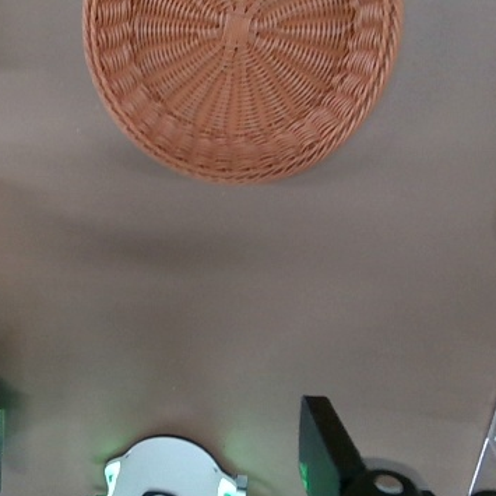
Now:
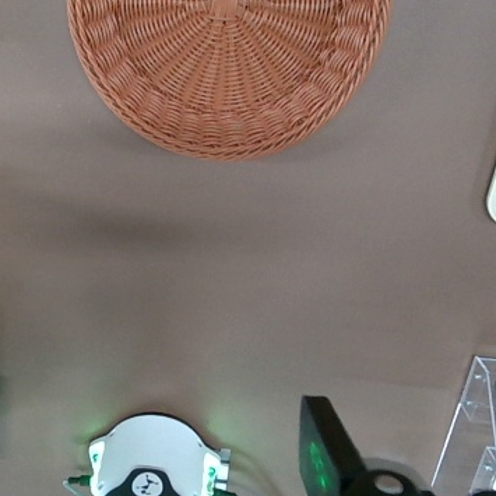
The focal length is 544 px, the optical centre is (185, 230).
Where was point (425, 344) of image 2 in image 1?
[448, 374]
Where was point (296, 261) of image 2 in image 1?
[312, 286]
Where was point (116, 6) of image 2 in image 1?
[131, 34]
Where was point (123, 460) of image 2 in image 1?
[136, 482]
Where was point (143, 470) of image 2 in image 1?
[155, 492]
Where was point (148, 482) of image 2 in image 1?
out of view
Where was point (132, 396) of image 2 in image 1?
[148, 417]
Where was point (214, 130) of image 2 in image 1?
[226, 154]
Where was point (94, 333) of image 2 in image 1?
[111, 353]
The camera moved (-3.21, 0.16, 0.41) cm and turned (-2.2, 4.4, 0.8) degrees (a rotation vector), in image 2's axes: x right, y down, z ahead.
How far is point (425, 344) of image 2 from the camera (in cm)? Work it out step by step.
Match in image 1: (448, 374)
Lens distortion: small
Without the rotation = (448, 374) rotated by (2.2, -4.4, -0.8) degrees = (398, 344)
Parallax in x = 398 - 425 = -27 px
Pixels from centre = 398 - 185 = 213 px
Depth = (focal length * move right - pixels from centre * move ahead) / parallax = (544 * (-3.21) - 213 * 0.41) / (-27) = (-1746.24 - 87.33) / (-27) = -1833.57 / (-27) = 67.9 cm
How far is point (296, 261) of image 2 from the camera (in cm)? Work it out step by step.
Match in image 1: (312, 286)
Lens distortion: small
Without the rotation = (312, 286) rotated by (2.2, -4.4, -0.8) degrees = (269, 263)
Parallax in x = 269 - 296 = -27 px
Pixels from centre = 269 - 185 = 84 px
Depth = (focal length * move right - pixels from centre * move ahead) / parallax = (544 * (-3.21) - 84 * 0.41) / (-27) = (-1746.24 - 34.44) / (-27) = -1780.68 / (-27) = 66.0 cm
